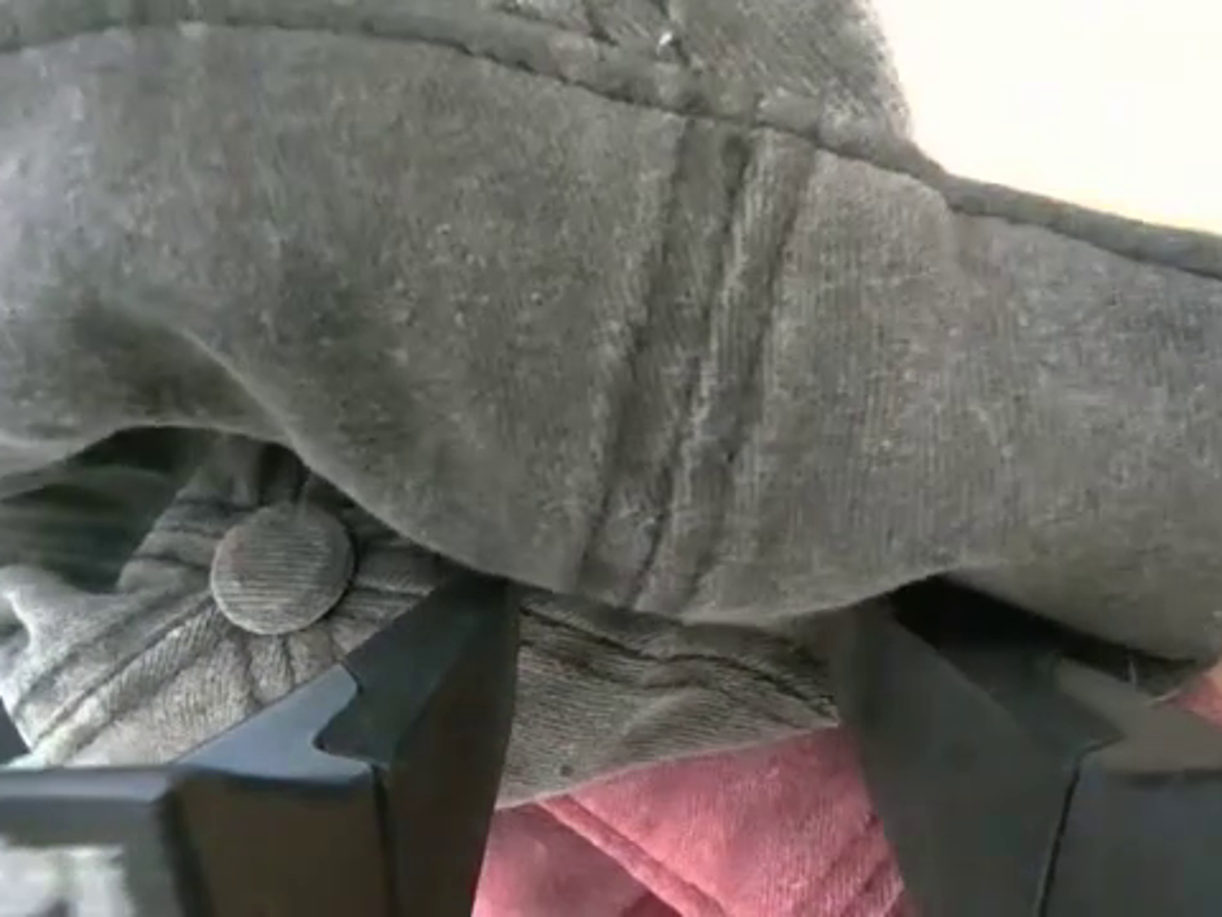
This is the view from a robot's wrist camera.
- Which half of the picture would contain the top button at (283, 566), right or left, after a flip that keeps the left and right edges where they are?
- left
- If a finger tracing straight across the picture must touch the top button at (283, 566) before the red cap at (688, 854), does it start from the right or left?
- left
